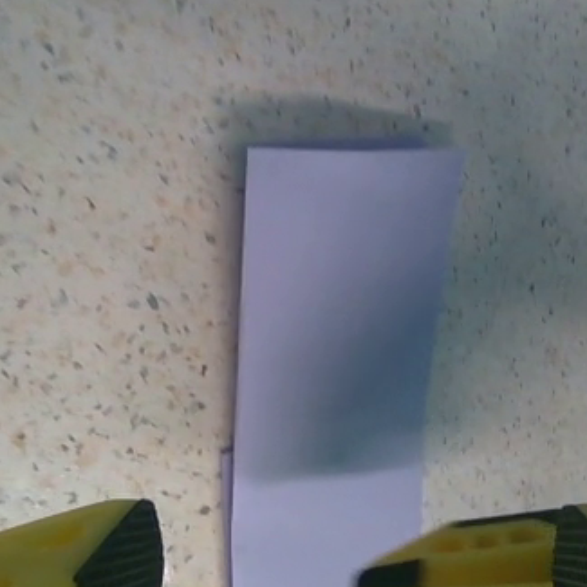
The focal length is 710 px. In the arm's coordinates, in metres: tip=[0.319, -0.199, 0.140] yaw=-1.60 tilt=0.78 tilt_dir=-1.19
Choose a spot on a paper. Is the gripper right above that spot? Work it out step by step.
Paper: pixel (349, 228)
Where the gripper would land: (35, 338)
Offset right in the picture ≈ 0.110 m
Offset up in the picture ≈ 0.022 m
Picture right, in the arm's axes = (cos(yaw), sin(yaw)) = (cos(-1.60), sin(-1.60)) = (-0.029, -1.000)
Picture up, in the arm's axes = (-sin(yaw), cos(yaw)) = (1.000, -0.029)
Move = offset right × picture right + offset up × picture up = 0.110 × (-0.029, -1.000) + 0.022 × (1.000, -0.029) = (0.019, -0.111) m
Goal = tip + move = (0.319, -0.199) + (0.019, -0.111) = (0.338, -0.310) m
Length of the move = √(0.019² + (-0.111)²) = 0.113 m
Lined up (within 0.02 m)? 0.113 ≥ 0.02, so no
